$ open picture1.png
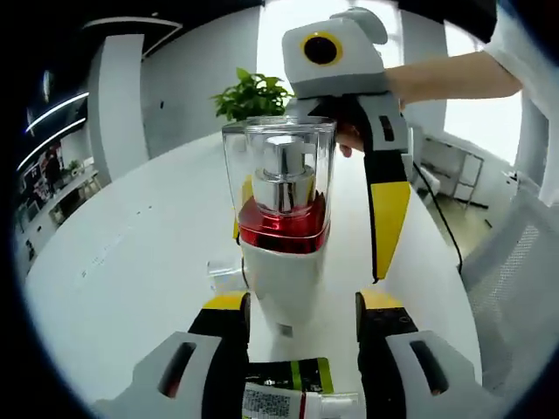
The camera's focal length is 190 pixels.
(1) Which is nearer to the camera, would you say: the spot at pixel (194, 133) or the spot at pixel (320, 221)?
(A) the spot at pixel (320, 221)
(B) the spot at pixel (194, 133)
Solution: (A) the spot at pixel (320, 221)
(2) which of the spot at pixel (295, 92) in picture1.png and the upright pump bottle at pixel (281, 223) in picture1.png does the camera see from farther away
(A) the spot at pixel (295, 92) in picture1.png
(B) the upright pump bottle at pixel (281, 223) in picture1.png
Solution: (A) the spot at pixel (295, 92) in picture1.png
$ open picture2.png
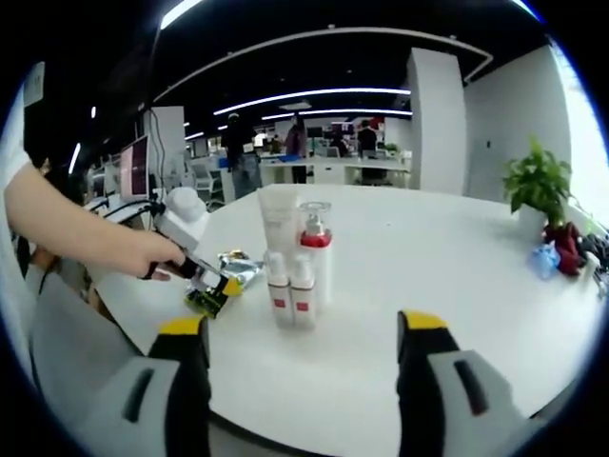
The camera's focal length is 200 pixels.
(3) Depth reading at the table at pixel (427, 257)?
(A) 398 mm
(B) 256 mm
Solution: (A) 398 mm
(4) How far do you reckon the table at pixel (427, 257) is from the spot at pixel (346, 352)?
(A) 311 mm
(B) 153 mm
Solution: (A) 311 mm
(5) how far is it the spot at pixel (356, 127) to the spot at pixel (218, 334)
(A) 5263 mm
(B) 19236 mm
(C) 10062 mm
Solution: (A) 5263 mm
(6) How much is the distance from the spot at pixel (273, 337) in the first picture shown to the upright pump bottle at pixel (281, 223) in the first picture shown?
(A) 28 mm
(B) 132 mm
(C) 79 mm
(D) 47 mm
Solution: (B) 132 mm
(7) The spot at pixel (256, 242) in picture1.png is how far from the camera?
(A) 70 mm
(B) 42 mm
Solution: (A) 70 mm
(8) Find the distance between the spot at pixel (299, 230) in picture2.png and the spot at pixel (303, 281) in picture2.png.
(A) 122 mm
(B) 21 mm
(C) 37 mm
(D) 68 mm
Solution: (D) 68 mm
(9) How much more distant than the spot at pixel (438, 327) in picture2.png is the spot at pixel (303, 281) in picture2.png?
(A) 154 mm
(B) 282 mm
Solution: (A) 154 mm
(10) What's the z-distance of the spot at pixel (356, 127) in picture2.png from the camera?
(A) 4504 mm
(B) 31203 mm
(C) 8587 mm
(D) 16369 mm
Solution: (A) 4504 mm
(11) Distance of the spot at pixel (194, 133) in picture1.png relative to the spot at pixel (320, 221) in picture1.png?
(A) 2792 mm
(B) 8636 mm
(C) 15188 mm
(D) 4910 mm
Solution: (A) 2792 mm
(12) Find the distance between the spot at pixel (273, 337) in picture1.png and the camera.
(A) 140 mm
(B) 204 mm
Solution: (A) 140 mm
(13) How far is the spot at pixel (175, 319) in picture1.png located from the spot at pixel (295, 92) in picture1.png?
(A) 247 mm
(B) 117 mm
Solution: (A) 247 mm
